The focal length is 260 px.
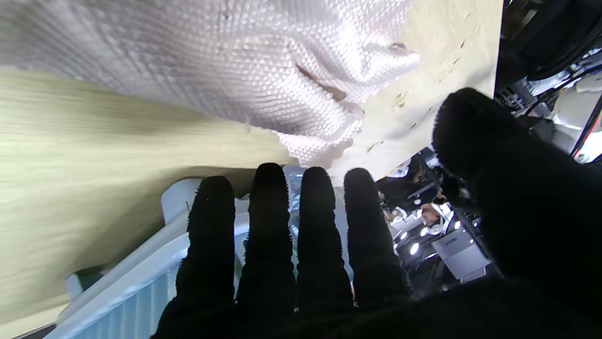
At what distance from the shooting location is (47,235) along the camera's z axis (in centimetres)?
19.4

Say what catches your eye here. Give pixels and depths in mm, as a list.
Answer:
- cloth [245,66]: 133 mm

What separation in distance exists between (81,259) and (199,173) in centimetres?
15.7

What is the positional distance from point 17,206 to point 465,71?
1.735ft

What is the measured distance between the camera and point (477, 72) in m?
0.448

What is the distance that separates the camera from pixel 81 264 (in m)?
0.267

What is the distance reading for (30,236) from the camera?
185 mm

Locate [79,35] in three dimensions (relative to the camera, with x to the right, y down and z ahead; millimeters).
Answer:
(-77, -45, 86)

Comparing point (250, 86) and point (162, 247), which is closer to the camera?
point (250, 86)

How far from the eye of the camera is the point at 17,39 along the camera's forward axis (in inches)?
3.16

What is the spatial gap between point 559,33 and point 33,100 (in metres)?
1.216

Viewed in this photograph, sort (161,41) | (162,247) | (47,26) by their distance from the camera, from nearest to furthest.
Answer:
1. (47,26)
2. (161,41)
3. (162,247)

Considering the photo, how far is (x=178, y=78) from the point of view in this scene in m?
0.116

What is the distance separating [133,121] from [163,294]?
0.410 feet

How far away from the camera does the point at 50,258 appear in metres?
0.226

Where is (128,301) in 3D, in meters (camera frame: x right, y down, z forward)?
(-0.141, 0.107, 0.204)

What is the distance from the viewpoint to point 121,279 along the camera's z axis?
0.194m

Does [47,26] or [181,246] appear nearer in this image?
[47,26]
